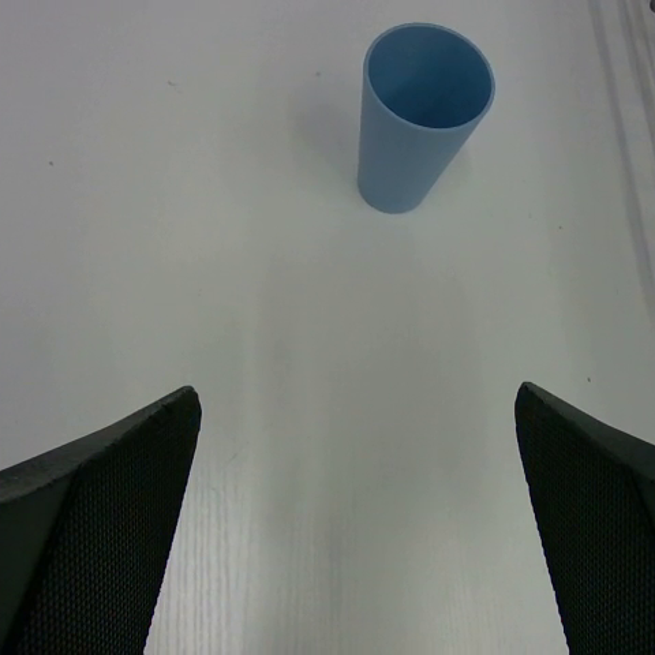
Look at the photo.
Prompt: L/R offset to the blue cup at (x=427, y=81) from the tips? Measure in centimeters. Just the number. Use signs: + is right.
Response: +5.3

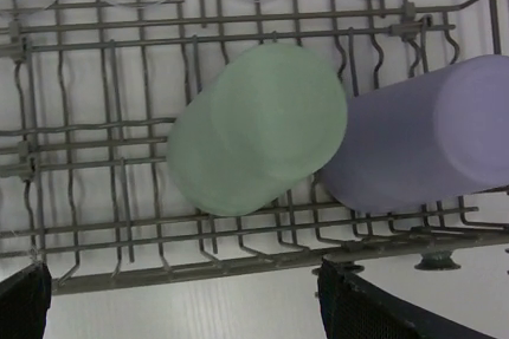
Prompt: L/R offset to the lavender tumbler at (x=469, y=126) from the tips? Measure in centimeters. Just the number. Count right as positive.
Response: +13.0

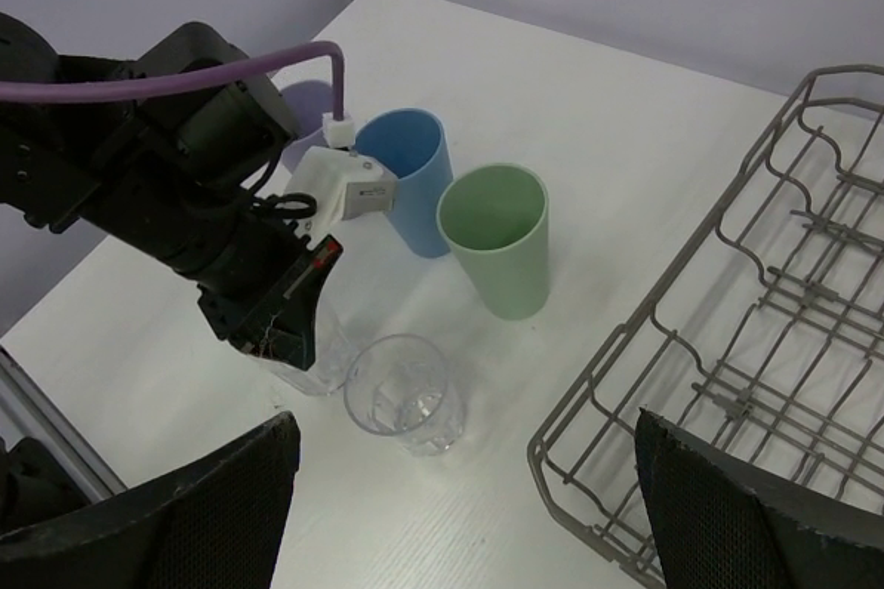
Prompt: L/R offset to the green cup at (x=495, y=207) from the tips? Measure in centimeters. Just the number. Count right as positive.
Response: +2.5

